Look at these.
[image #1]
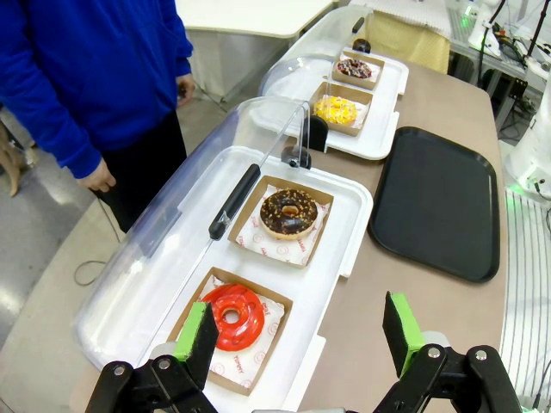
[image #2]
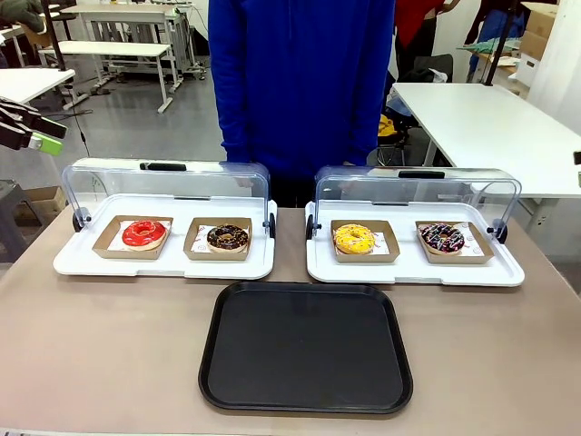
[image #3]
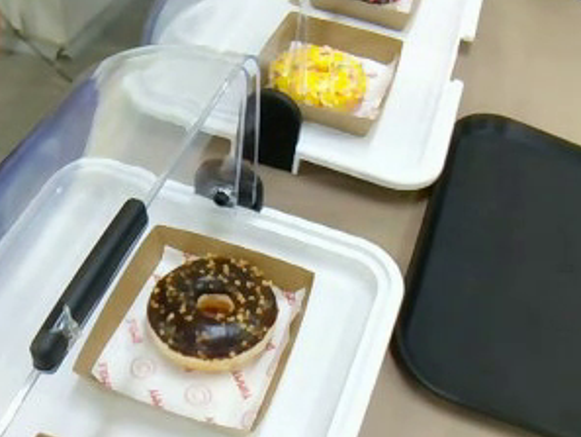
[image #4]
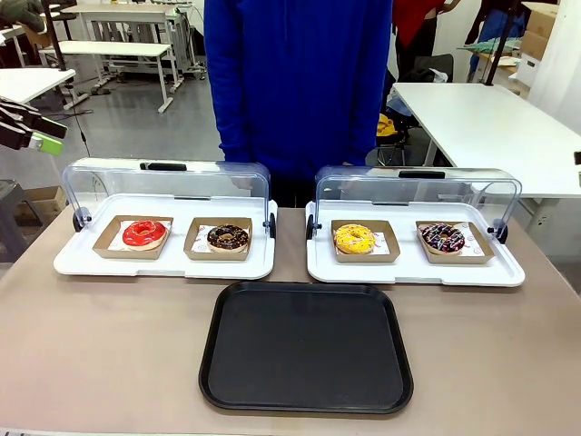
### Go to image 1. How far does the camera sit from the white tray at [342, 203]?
53.9 centimetres

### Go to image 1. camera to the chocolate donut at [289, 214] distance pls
50.4 centimetres

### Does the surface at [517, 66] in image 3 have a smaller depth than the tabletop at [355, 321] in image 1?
Nope

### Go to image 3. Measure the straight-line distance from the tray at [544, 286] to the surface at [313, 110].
26.2 centimetres

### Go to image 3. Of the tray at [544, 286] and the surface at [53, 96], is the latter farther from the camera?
Yep

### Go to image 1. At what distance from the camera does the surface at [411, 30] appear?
114.9 centimetres

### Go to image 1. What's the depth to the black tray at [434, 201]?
55.2 centimetres

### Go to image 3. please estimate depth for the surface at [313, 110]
66.2 centimetres

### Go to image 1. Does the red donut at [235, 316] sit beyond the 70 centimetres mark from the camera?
Nope

